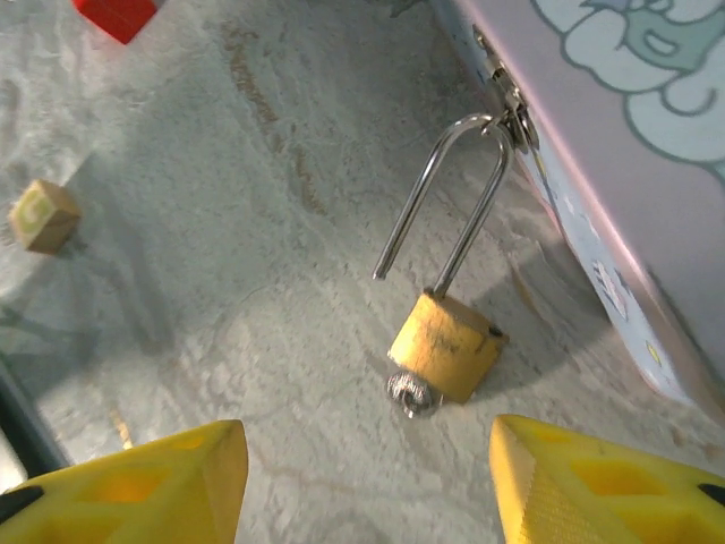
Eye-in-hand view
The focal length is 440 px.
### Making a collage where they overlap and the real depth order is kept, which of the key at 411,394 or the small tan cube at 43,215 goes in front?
the key

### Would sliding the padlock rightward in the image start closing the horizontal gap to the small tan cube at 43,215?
no

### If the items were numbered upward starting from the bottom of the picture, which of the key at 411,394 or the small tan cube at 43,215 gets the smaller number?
the key

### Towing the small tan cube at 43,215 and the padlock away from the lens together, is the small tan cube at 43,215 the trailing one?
no

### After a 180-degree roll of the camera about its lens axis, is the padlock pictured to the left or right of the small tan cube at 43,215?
left

